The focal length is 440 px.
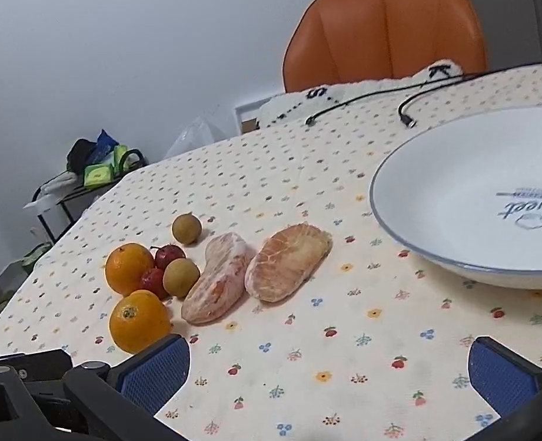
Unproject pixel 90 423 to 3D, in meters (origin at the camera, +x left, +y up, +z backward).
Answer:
(0.036, -0.038, -0.074)

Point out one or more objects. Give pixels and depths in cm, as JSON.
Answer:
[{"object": "white bowl", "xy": [538, 251], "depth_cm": 21.2}]

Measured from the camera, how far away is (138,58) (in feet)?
5.91

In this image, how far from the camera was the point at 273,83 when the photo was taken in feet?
5.83

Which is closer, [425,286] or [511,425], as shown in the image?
[511,425]

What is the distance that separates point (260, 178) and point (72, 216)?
2.04m

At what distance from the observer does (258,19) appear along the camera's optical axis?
1650 mm

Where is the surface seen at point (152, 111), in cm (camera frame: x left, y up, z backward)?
(54.5, 49.4, -191.7)

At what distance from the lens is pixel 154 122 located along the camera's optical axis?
1943mm

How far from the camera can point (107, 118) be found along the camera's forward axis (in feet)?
6.45

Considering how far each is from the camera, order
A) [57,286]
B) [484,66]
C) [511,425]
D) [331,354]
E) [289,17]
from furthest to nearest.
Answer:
1. [289,17]
2. [484,66]
3. [57,286]
4. [331,354]
5. [511,425]

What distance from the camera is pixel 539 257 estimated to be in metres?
0.21

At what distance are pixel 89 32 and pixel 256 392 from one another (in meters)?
2.00

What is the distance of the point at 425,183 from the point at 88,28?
6.362 ft

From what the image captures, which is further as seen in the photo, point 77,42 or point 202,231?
point 77,42

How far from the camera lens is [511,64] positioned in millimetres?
1537

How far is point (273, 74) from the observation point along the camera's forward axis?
1.76 m

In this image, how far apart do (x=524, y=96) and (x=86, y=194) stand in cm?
198.9
